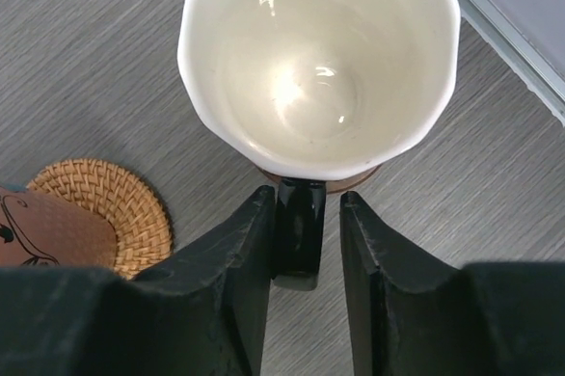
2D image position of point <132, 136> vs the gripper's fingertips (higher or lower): higher
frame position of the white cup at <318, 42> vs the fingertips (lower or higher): higher
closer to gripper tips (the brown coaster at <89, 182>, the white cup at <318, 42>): the white cup
